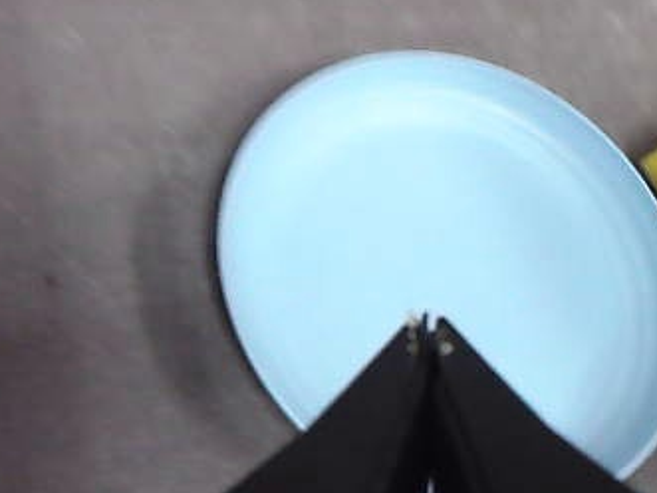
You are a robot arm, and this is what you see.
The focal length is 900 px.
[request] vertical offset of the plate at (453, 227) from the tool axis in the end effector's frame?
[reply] The gripper should go 8.9 cm down.
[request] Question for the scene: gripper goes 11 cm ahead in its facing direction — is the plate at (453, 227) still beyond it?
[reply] Yep
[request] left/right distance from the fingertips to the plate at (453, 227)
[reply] Close to 1.1 cm to the right.
